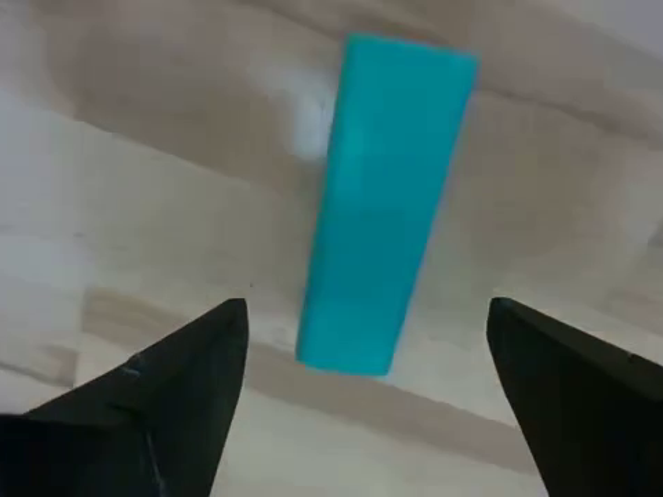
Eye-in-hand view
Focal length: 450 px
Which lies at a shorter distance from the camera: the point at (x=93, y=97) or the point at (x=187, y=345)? point at (x=187, y=345)
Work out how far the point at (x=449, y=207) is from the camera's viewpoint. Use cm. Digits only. 11.0
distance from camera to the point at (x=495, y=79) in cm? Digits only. 9.6
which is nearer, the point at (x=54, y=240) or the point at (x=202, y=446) point at (x=202, y=446)
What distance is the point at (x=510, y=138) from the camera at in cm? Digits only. 10.1
